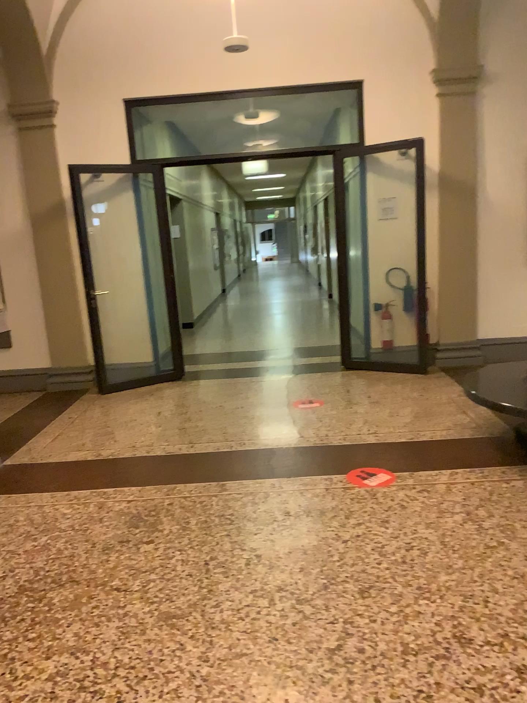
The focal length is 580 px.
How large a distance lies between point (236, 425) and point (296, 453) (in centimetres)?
79

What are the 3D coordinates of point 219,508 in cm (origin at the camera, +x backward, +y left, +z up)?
(-329, 24, -93)

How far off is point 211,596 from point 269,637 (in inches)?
14.5

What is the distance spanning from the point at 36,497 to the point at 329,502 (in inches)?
70.8

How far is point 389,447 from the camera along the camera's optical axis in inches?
157

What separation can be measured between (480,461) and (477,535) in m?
0.93

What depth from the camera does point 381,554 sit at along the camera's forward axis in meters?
2.70

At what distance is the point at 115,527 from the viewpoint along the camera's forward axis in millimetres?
3133

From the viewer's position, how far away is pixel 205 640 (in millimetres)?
2201

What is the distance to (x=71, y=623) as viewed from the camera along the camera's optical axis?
2.35m

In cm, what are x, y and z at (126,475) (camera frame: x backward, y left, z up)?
(-383, 90, -86)

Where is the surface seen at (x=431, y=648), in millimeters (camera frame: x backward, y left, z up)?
(-2080, -602, -1086)

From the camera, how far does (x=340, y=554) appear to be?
107 inches

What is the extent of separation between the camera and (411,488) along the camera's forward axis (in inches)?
132

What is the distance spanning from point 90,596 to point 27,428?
2.79m

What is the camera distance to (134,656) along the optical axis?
214cm

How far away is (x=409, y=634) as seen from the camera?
2.16 meters
